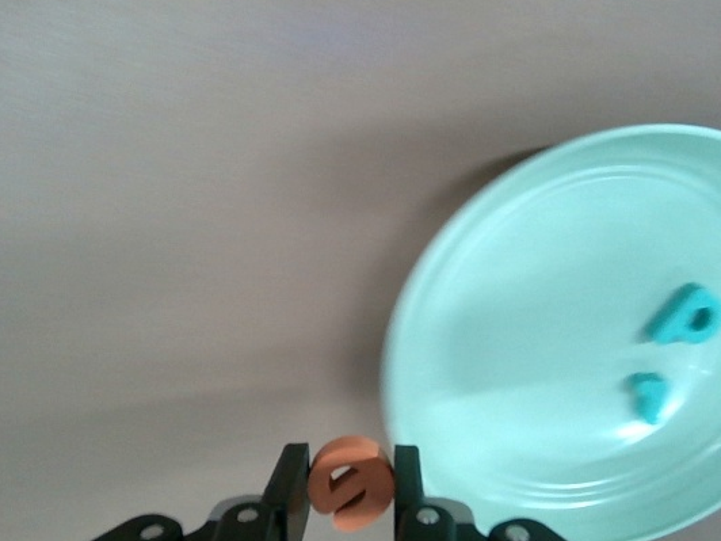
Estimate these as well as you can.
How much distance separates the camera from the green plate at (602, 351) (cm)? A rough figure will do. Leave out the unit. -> 23
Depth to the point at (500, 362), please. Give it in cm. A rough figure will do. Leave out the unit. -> 23
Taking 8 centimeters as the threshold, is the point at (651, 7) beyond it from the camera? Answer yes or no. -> Yes.
